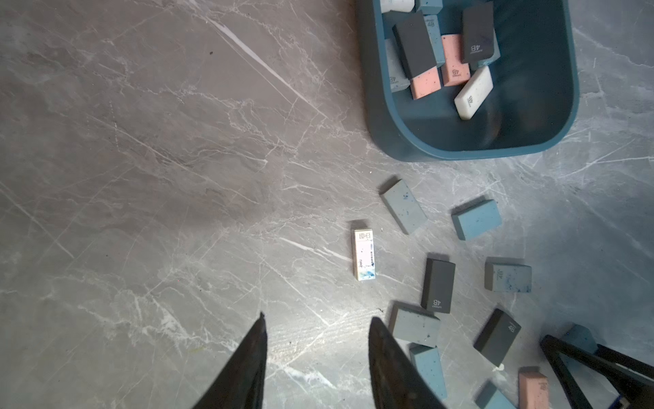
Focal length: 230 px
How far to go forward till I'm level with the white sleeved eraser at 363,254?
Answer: Approximately 4.0 in
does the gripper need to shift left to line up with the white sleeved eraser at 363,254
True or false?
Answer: False
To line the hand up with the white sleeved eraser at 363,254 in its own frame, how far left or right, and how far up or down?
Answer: 1.5 in to the right, 1.8 in down
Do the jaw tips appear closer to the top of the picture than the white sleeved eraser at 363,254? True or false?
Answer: False
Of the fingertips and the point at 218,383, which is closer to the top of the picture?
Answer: The fingertips
